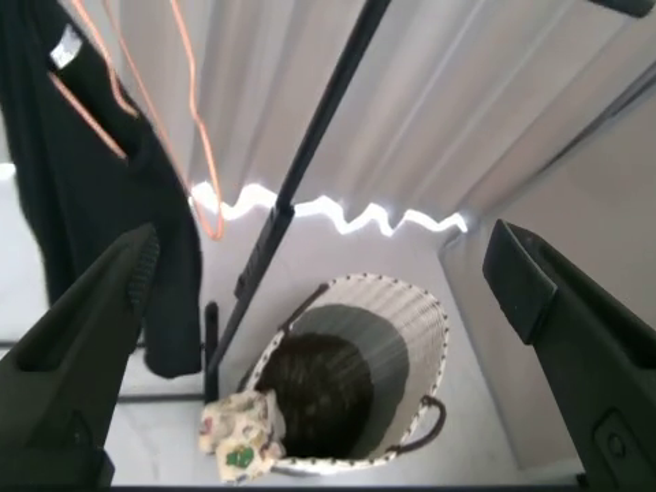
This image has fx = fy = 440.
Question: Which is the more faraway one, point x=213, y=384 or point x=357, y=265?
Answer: Point x=357, y=265 is farther.

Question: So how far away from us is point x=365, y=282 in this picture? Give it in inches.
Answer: Approximately 38 inches.

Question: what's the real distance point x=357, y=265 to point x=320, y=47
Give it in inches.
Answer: 29 inches

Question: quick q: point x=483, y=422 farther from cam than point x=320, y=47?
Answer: yes

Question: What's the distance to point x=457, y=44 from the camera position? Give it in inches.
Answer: Roughly 45 inches.

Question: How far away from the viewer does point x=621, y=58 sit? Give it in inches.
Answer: The depth is 48 inches.

